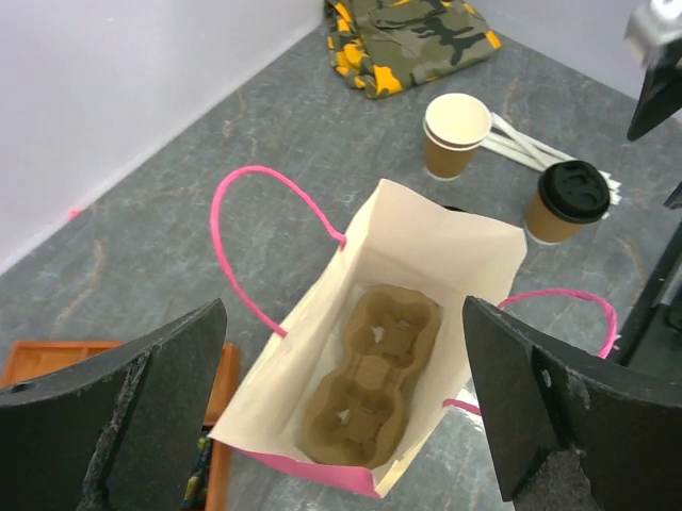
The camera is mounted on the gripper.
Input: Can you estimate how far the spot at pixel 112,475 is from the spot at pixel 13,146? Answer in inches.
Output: About 23.7 in.
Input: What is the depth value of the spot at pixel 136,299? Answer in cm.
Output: I'd say 56.5 cm.
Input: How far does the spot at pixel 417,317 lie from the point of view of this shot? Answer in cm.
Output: Looks like 51.2 cm.
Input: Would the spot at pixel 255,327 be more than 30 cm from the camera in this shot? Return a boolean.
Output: true
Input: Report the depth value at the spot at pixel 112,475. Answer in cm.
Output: 7.8 cm from the camera.
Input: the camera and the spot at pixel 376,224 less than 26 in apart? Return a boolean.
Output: true
